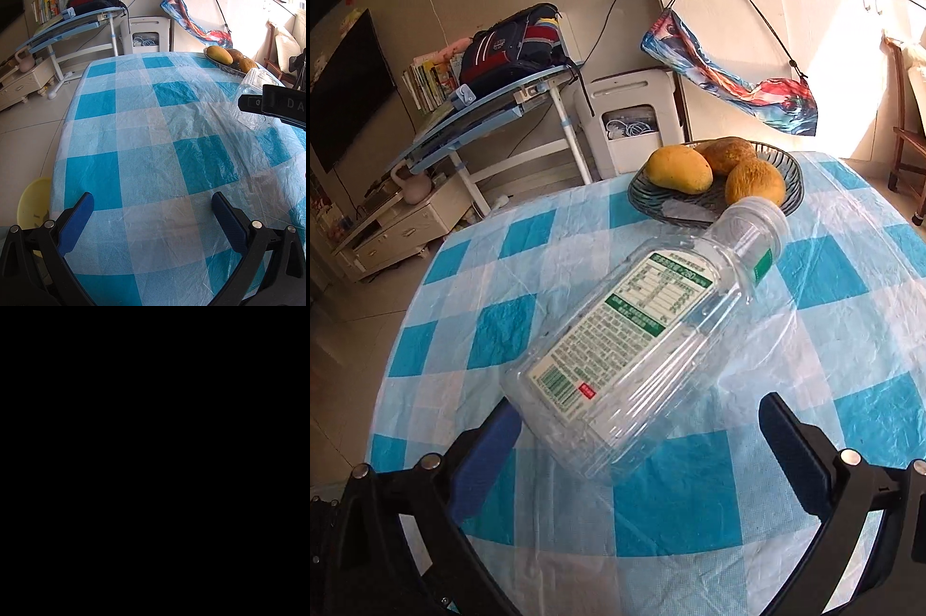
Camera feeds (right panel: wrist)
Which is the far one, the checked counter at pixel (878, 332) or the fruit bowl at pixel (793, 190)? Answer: the fruit bowl
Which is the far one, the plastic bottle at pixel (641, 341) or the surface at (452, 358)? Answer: the surface at (452, 358)
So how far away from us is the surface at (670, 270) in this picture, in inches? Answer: ~4.1in
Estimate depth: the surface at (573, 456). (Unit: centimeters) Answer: ~7.5cm
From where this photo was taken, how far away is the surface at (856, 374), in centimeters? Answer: ~10.3cm
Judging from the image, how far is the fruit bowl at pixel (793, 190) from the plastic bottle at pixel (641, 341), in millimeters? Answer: ~176mm
